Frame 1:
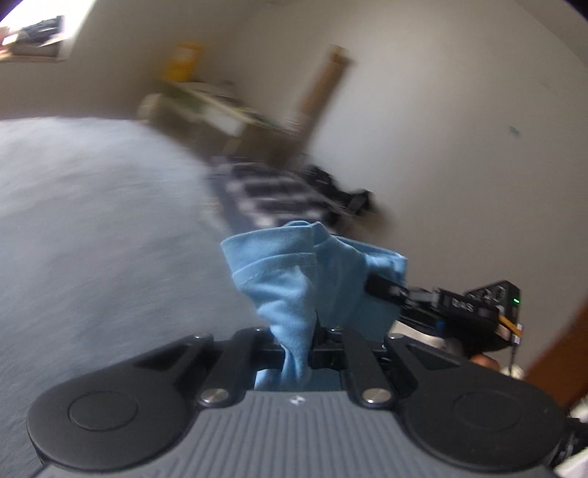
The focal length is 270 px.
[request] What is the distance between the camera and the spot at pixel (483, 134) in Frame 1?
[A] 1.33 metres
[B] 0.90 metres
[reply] [A] 1.33 metres
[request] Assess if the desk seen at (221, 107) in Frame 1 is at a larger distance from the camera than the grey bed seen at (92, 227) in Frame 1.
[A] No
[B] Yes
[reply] [B] Yes
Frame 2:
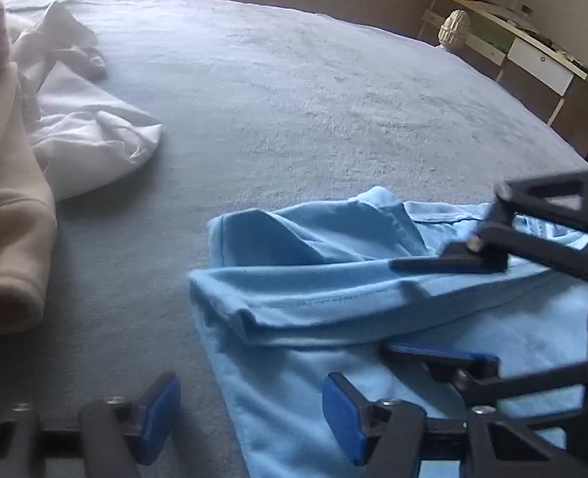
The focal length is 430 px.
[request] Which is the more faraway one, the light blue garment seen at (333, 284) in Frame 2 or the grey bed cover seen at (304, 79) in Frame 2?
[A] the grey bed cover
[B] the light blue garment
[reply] [A] the grey bed cover
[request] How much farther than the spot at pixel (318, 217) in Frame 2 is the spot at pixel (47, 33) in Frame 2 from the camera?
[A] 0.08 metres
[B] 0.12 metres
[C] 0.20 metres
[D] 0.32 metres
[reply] [A] 0.08 metres
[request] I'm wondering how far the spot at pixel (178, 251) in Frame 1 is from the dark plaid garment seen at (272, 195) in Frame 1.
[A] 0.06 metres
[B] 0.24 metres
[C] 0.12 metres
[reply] [B] 0.24 metres
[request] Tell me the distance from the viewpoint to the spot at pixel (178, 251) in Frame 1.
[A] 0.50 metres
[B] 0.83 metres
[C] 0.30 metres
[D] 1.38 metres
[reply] [A] 0.50 metres
